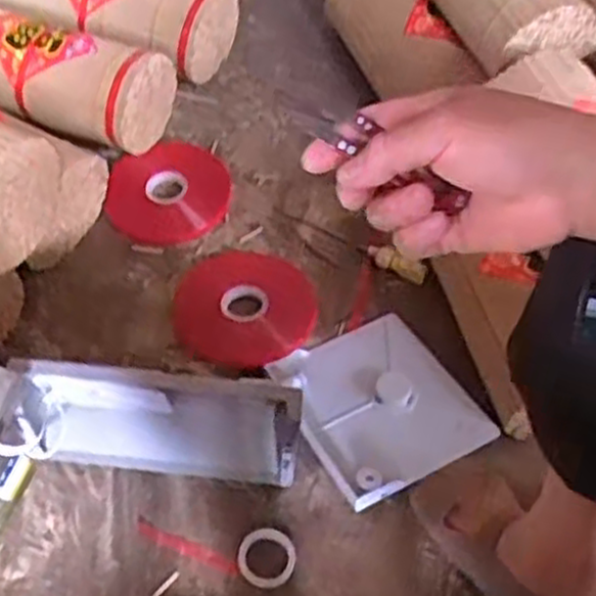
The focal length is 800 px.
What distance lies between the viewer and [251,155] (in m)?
1.100

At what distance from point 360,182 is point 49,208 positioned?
55.0 cm

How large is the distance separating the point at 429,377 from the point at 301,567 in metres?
0.240

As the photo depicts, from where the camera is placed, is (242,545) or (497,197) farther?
(242,545)

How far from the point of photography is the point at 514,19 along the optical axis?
0.924m

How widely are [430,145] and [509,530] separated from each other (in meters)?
0.433

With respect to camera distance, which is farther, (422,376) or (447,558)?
(422,376)

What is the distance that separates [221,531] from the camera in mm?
756

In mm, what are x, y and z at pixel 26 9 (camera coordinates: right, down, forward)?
(-380, -403, 1101)

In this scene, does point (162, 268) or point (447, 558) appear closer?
point (447, 558)

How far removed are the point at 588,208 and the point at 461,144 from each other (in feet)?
0.199

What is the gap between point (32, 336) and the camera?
2.789 feet

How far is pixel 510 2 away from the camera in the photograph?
955mm

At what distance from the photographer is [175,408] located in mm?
740

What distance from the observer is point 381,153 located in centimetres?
37.0

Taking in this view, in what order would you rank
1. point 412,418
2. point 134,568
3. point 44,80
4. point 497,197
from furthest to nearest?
point 44,80
point 412,418
point 134,568
point 497,197

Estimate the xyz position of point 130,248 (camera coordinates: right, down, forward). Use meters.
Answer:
(-0.199, -0.058, 0.938)

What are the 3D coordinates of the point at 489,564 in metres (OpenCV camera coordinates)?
(0.164, 0.230, 0.697)

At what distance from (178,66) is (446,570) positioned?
2.339 feet

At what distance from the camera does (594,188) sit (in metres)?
0.343

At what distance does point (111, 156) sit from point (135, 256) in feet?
0.502

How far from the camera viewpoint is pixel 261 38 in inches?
48.31

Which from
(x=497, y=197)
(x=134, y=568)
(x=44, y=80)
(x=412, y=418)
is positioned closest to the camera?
(x=497, y=197)
